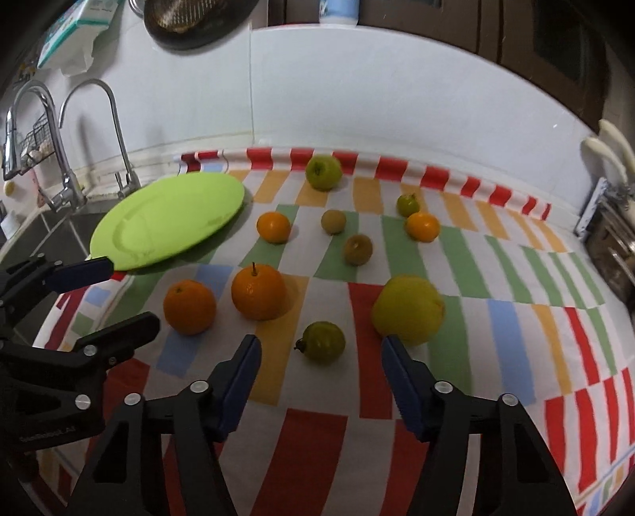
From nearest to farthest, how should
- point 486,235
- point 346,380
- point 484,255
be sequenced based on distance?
point 346,380 → point 484,255 → point 486,235

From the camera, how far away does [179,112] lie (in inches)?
12.40

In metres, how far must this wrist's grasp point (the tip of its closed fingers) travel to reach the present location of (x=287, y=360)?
0.041

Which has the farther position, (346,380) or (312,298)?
(312,298)

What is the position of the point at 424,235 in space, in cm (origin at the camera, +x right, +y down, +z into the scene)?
(10.9, -3.9, 23.9)

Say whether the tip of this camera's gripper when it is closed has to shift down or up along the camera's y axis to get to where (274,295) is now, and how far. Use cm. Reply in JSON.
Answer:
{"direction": "up", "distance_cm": 2.2}

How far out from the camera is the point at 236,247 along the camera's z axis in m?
0.232

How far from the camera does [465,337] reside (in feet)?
0.552

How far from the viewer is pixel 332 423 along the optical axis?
126 millimetres

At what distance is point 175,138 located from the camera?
0.352 meters

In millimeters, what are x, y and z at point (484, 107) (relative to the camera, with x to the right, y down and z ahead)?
(254, -258, 250)

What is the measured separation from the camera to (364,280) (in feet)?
0.685

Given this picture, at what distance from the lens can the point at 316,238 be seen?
0.246 m

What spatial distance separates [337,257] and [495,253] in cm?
20.2

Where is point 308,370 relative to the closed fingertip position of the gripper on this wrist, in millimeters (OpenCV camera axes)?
(-9, 27, 22)

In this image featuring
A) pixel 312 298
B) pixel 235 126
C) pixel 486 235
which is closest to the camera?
pixel 312 298

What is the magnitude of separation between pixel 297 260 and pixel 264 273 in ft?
0.203

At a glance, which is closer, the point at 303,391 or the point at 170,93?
the point at 303,391

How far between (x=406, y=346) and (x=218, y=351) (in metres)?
0.134

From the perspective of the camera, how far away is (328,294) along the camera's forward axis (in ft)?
0.644

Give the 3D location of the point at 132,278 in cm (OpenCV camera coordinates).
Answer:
(-19.1, 0.5, 19.5)

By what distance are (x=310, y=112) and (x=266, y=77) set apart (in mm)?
92

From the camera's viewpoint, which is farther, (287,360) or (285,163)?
(285,163)

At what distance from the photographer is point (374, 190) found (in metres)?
0.330

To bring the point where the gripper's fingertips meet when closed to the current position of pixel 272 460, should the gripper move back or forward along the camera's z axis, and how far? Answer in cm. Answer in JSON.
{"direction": "back", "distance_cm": 2.1}

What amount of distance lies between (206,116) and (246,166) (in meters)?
0.123

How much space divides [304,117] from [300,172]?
0.091 metres
